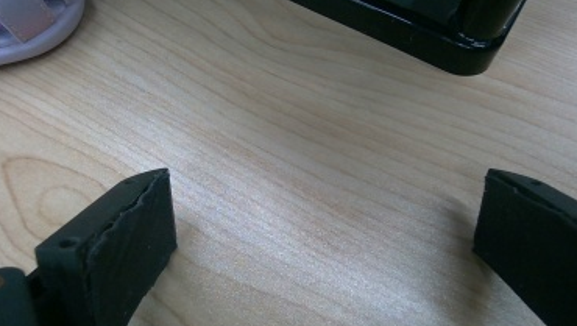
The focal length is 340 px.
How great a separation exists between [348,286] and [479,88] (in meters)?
0.087

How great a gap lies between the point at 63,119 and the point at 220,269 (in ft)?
0.268

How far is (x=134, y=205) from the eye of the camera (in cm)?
6.8

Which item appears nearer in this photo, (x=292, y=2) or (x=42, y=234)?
(x=42, y=234)

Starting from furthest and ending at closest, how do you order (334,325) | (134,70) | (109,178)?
(134,70) → (109,178) → (334,325)

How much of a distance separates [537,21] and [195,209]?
0.156 metres

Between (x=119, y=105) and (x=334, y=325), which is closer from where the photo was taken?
(x=334, y=325)

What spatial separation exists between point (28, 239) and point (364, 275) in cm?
10.1

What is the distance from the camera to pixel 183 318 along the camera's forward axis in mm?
91

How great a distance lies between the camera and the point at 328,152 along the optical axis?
0.113m

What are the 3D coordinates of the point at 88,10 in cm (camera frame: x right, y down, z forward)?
(-8.7, -6.7, 14.9)

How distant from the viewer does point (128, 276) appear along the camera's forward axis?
6.6 cm

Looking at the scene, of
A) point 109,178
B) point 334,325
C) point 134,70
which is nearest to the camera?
point 334,325

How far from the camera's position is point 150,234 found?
0.242 ft

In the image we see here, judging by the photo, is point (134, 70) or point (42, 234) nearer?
point (42, 234)

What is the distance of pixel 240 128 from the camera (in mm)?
118

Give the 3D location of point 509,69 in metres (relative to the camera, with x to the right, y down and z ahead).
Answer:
(0.085, -0.036, 0.127)

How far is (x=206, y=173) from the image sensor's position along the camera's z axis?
111mm

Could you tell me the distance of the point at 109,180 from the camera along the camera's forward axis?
0.366ft

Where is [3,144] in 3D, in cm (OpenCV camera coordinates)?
(-9.9, -0.7, 11.9)

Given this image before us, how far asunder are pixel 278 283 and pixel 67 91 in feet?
0.349

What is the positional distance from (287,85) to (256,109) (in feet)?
0.052

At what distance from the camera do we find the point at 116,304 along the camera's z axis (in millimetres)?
62
